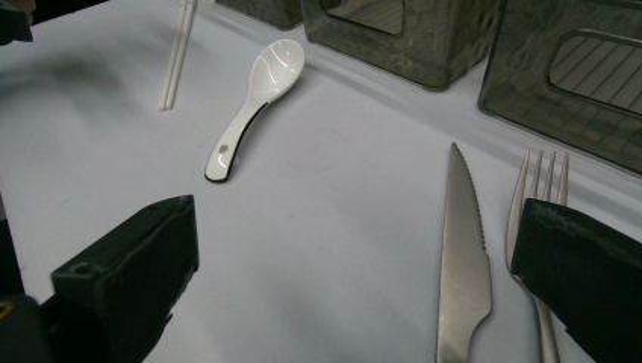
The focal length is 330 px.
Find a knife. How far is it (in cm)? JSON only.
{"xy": [464, 285], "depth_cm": 14.0}
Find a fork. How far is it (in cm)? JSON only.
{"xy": [547, 330], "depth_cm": 12.4}
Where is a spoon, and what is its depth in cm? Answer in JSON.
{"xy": [277, 67], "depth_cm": 25.4}
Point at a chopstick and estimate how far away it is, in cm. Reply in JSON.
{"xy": [165, 103], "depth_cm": 27.0}
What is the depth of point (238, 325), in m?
0.143
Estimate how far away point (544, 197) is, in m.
0.163
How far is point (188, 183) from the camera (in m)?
0.205
